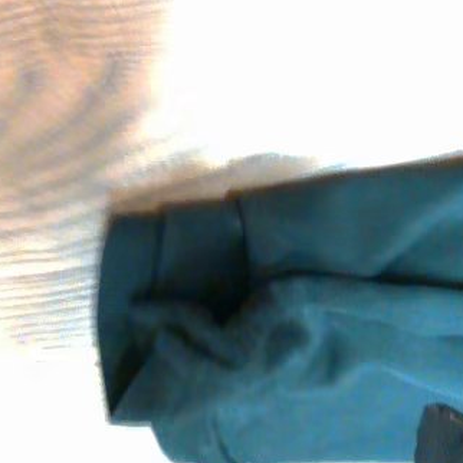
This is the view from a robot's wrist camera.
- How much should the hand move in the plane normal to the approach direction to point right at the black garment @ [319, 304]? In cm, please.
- 5.0 cm right, then 3.0 cm down.
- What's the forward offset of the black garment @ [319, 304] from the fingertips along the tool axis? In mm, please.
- 91 mm.
